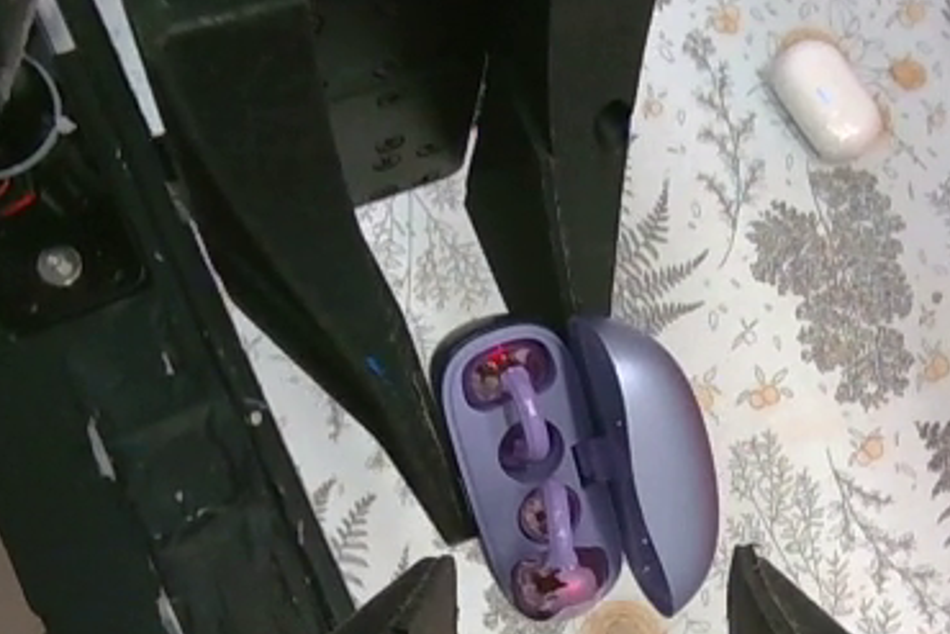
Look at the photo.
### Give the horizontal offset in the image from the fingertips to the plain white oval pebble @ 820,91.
0.113 m to the right.

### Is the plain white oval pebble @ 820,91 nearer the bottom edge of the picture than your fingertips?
No.

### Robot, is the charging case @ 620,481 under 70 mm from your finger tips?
Yes.

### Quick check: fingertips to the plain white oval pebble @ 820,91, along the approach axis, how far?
Approx. 0.398 m.

